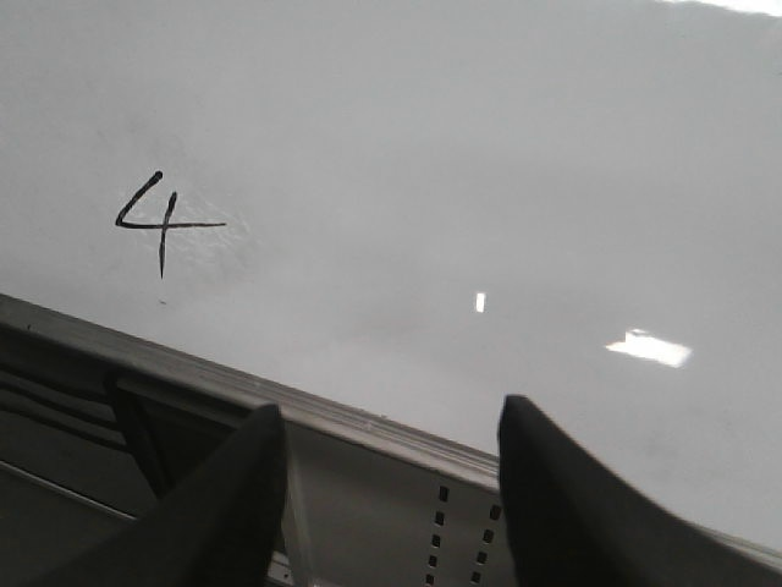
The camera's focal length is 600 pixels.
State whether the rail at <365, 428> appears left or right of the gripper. Left
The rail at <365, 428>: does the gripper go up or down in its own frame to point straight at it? Down
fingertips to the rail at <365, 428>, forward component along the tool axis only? Roughly 19.4 centimetres
